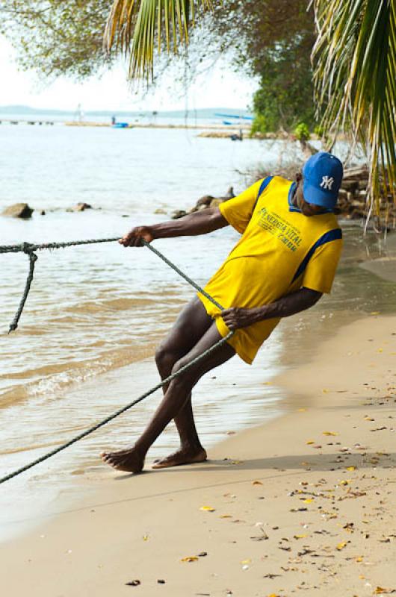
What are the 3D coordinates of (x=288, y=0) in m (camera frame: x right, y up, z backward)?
(1.70, 5.65, -17.58)

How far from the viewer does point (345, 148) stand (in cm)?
2638

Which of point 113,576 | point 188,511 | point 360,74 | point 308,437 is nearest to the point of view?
point 113,576

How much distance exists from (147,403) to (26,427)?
94 centimetres

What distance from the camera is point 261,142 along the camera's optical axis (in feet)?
93.5

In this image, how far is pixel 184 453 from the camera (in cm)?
516

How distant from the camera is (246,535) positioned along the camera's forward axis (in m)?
3.96

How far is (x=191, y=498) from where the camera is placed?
4.52m

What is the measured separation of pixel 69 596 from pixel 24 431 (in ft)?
10.3

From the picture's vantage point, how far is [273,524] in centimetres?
406

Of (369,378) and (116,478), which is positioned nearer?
(116,478)

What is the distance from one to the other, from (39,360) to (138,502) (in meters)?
4.76

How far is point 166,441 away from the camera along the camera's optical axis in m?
5.82

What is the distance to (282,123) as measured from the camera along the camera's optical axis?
24.1m

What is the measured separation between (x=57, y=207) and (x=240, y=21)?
52.6ft

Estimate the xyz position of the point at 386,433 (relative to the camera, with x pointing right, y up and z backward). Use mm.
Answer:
(1112, -800, -5477)

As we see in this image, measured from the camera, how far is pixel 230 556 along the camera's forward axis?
3.76 metres

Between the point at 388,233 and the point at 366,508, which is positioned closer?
the point at 366,508

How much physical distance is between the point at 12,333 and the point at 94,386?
8.97 ft

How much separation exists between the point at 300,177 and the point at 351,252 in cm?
1241

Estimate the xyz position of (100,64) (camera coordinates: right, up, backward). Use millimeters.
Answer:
(-2121, 5095, -20203)

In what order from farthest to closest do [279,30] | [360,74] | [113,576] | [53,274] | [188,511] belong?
[279,30] → [53,274] → [360,74] → [188,511] → [113,576]

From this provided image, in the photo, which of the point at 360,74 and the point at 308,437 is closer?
the point at 308,437
